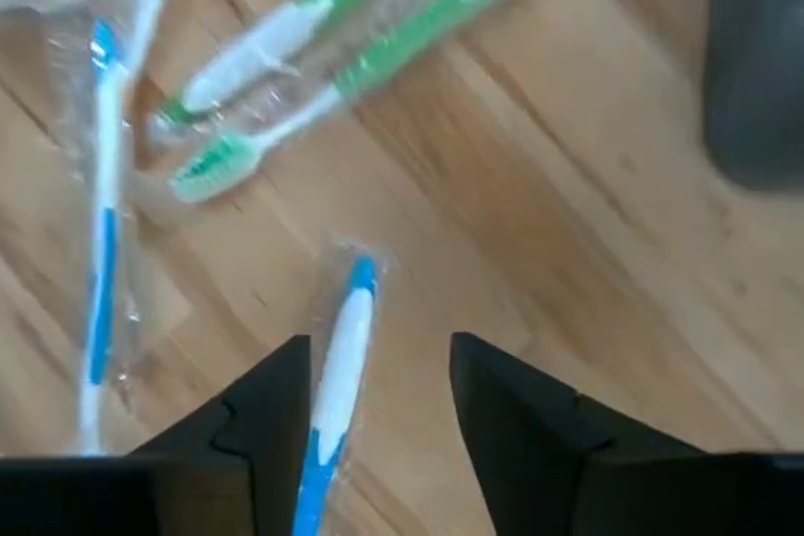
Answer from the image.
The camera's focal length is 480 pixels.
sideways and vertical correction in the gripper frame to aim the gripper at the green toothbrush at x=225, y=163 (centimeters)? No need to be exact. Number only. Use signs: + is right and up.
[-5, 3]
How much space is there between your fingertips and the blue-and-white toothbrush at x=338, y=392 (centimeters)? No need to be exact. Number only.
6
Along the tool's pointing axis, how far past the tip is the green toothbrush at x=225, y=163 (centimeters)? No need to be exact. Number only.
7
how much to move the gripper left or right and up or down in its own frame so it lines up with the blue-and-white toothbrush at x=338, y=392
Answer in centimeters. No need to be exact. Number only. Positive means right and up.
[-1, -4]
